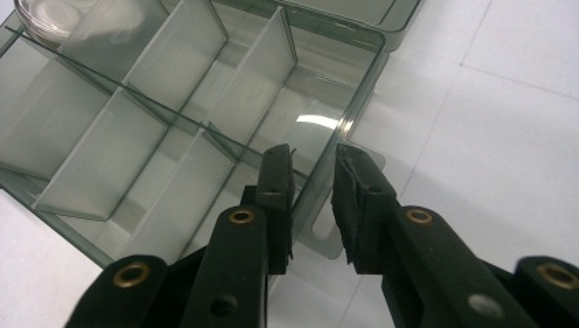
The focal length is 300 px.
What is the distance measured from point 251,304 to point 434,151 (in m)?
0.12

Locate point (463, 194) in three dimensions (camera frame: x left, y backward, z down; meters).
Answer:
(-0.077, -0.131, 0.014)

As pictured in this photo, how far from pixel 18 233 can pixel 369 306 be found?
19.4cm

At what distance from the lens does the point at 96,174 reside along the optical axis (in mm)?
139

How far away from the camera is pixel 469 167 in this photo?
0.13 m

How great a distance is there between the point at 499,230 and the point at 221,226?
12.0 centimetres

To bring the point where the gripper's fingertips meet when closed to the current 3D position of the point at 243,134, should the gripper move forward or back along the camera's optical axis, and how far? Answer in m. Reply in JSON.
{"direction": "forward", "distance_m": 0.037}

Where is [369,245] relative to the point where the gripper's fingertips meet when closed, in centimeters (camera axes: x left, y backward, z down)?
(-1.2, 3.7, 1.4)

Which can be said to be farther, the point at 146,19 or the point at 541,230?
the point at 146,19

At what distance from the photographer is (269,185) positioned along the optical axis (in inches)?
3.01

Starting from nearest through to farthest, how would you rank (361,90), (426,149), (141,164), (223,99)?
(361,90), (223,99), (426,149), (141,164)

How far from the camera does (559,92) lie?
137 mm

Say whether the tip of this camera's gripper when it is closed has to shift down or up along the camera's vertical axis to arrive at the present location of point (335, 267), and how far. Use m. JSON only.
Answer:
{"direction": "down", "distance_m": 0.039}

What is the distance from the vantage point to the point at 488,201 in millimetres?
128

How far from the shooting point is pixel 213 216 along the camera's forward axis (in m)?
0.15

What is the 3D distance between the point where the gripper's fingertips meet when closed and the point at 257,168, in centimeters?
4.2

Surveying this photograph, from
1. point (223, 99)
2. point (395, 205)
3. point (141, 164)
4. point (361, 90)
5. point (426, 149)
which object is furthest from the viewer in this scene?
point (141, 164)

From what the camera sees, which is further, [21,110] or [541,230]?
[21,110]

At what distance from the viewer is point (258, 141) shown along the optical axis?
15.6cm

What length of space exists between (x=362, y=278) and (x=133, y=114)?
0.13m

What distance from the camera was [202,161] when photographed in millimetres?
126

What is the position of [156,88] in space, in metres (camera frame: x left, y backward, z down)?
(0.067, -0.149, -0.038)

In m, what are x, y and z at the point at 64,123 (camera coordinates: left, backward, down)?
(0.125, -0.164, -0.022)

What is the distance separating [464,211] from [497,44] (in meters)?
0.09

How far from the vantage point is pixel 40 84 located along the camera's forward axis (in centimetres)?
14.6

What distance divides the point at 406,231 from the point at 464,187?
0.282ft

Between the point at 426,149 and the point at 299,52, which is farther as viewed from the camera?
the point at 299,52
